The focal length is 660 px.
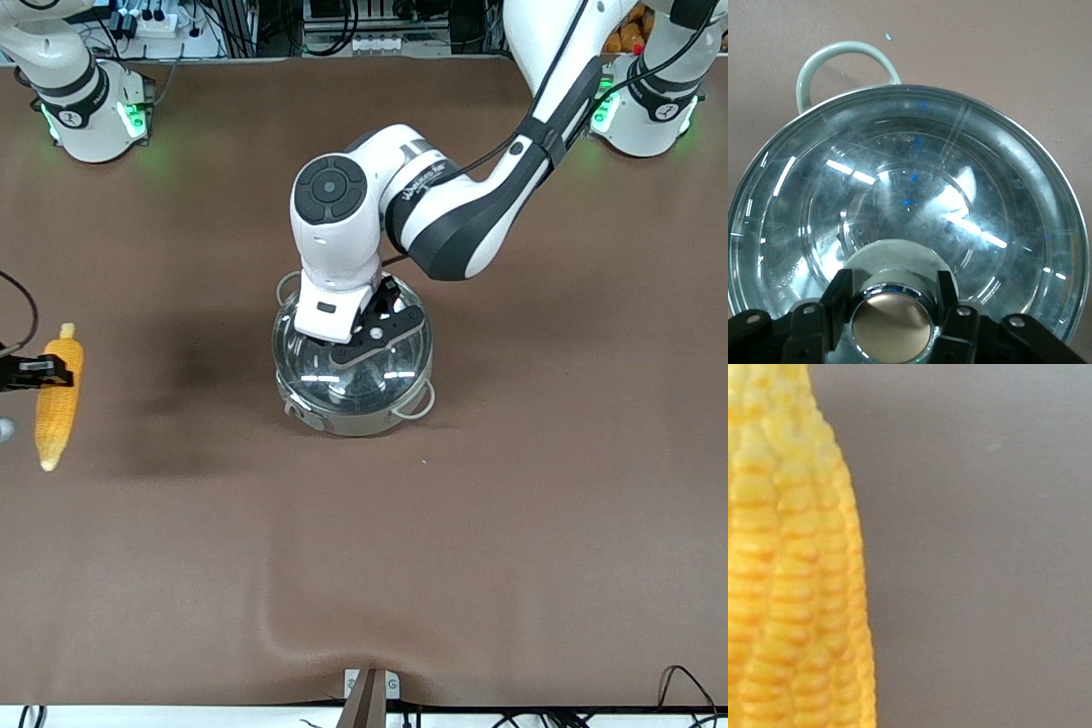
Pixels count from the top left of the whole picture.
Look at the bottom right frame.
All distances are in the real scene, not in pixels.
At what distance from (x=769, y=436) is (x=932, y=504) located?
23.8 centimetres

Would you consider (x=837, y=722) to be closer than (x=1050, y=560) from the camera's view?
Yes

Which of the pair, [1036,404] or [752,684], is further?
[1036,404]

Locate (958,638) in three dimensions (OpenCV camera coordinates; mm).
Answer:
(25, 50, 359)

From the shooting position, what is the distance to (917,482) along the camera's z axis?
0.34m

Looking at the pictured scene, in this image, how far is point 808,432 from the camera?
4.42 inches

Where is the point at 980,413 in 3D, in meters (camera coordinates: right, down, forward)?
(0.033, -0.063, 0.331)

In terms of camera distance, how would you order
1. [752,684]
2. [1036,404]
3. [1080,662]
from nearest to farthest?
[752,684] → [1036,404] → [1080,662]

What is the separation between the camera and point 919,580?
1.160 feet

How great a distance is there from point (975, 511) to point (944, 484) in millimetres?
21

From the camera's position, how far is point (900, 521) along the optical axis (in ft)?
1.14

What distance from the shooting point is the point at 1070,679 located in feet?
1.18

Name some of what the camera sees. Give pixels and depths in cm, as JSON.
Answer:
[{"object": "cob", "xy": [760, 640], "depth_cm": 11.2}]

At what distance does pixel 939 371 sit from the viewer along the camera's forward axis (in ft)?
1.08

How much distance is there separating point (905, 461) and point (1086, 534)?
9.6 centimetres

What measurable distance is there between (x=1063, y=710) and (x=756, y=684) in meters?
0.28

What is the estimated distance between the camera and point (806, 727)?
118 mm

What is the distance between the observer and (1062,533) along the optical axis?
341 millimetres
